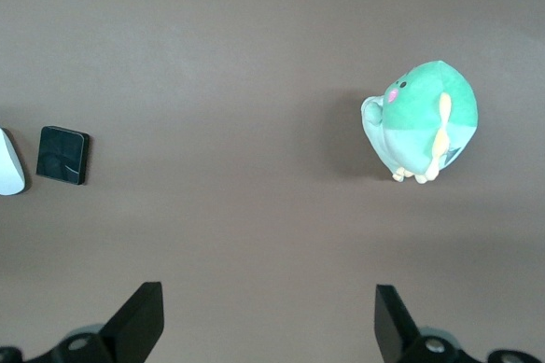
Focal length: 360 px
Query: From the wrist cam's point of view, where is the green plush dinosaur relative to the gripper's aim, horizontally and vertically? Give it in metres.
Result: right: 0.146, up: 0.072
Query: From where this photo was taken, how far away is the green plush dinosaur? Give it in metres. Leave out the unit.
Result: 0.390
